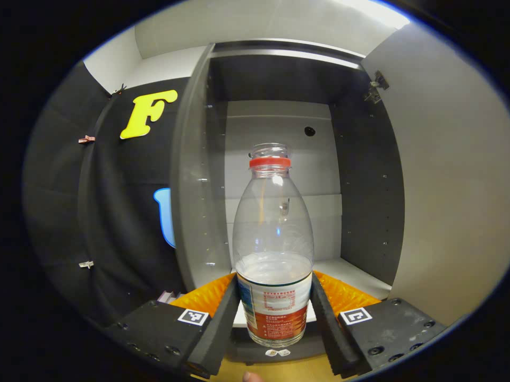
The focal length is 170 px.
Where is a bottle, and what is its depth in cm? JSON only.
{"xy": [273, 250], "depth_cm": 10.0}
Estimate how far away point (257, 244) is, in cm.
10.1
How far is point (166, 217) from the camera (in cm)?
57.8
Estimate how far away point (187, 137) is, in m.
0.189
